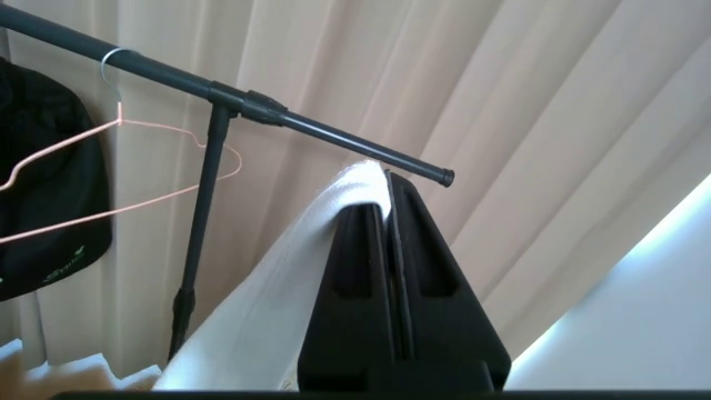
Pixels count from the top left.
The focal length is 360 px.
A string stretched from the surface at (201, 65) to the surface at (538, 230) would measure 83.4cm.
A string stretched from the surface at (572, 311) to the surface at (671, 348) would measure 24.9cm.
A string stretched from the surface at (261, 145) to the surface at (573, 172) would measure 68.2cm.
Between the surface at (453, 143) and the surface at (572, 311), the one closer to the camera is the surface at (453, 143).
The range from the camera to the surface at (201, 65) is 66.6cm.
